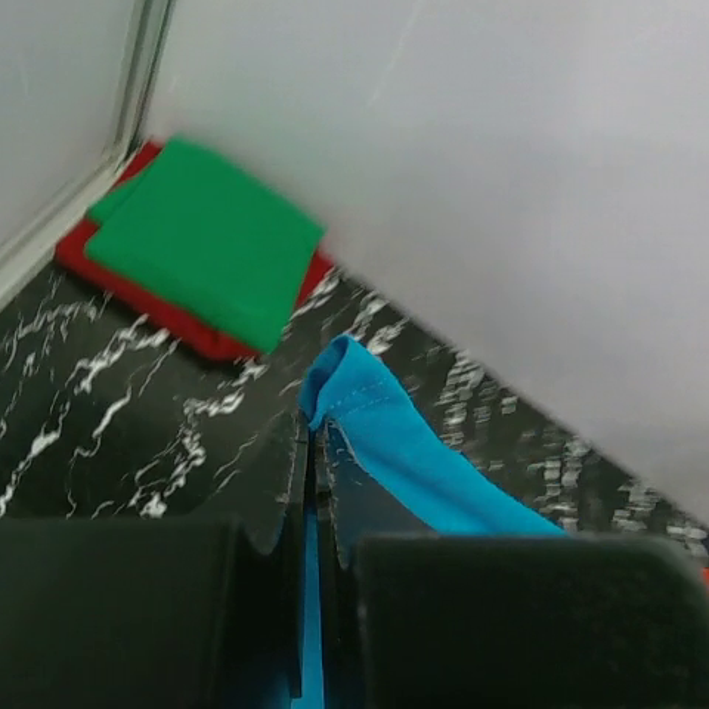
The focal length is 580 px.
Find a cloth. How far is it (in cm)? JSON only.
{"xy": [203, 235], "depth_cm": 63.3}
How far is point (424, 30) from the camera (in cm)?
51.0
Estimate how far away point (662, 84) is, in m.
0.47
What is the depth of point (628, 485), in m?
0.88
